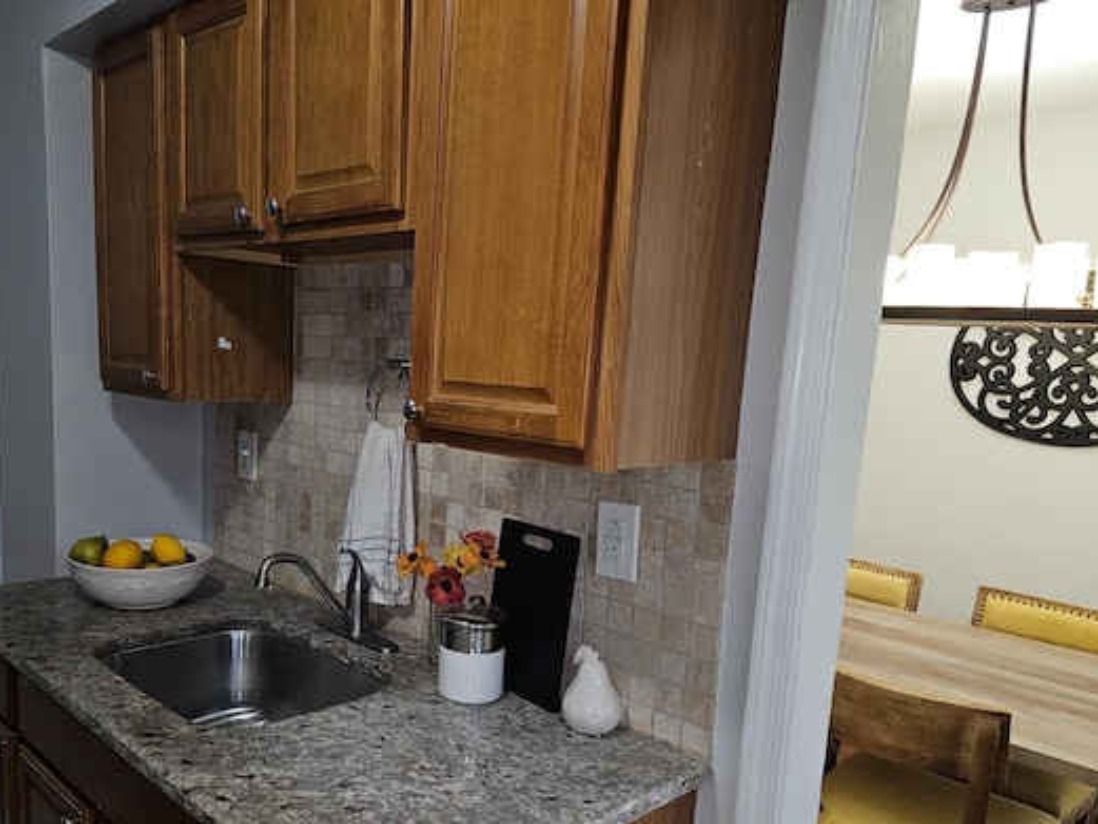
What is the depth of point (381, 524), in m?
1.83
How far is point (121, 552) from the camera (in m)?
2.02
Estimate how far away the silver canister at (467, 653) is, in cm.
152.3
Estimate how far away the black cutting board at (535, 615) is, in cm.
154.7
